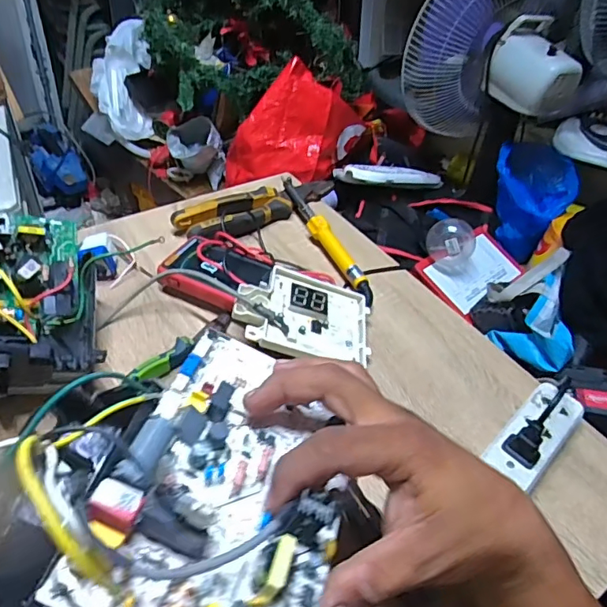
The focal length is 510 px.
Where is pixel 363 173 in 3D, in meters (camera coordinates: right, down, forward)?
(0.135, -0.295, 1.143)

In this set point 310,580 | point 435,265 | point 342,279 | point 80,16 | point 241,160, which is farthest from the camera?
point 80,16

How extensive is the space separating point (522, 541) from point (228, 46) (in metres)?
1.231

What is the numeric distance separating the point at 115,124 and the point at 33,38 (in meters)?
0.684

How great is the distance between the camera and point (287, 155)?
1146 millimetres

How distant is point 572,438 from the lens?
47.2 cm

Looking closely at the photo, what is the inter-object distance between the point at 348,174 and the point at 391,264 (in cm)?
58.0

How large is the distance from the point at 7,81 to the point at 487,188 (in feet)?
5.146

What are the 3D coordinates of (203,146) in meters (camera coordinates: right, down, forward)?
(-0.242, -0.381, 1.220)

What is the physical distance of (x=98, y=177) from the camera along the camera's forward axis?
69.66 inches

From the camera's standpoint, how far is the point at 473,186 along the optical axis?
1179mm

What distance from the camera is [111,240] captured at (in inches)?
22.39

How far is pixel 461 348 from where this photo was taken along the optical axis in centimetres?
54.1

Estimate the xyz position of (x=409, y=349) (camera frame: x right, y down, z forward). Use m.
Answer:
(0.109, 0.047, 0.532)

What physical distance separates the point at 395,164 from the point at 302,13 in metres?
0.434

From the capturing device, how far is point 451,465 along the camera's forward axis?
0.279m

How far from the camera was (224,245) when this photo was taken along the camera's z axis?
1.886 feet

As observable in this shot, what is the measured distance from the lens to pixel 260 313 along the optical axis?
48.0 cm

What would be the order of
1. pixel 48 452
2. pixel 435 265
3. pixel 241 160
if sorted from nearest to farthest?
pixel 48 452 < pixel 435 265 < pixel 241 160

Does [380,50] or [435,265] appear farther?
[380,50]

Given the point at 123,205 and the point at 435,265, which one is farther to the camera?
the point at 123,205

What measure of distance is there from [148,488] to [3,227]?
13.35 inches

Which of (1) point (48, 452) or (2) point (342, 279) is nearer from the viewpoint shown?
(1) point (48, 452)
